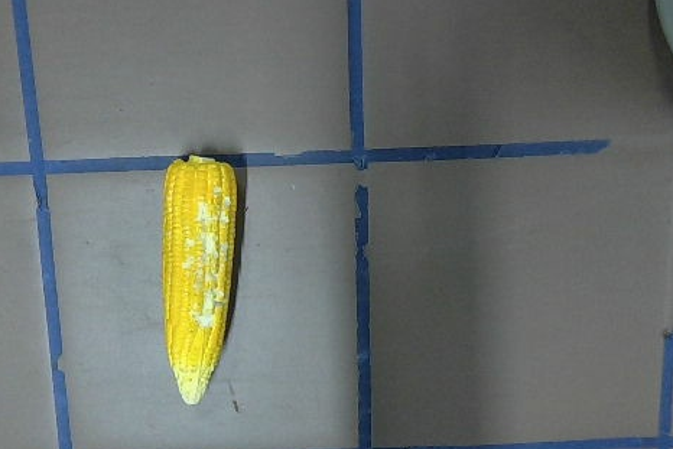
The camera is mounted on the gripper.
Could you tell me how long the corn at [200, 191] is in the real world in inches? Number only. 7.0
What's the actual width across the corn at [200, 191] in inches? Number only. 1.8
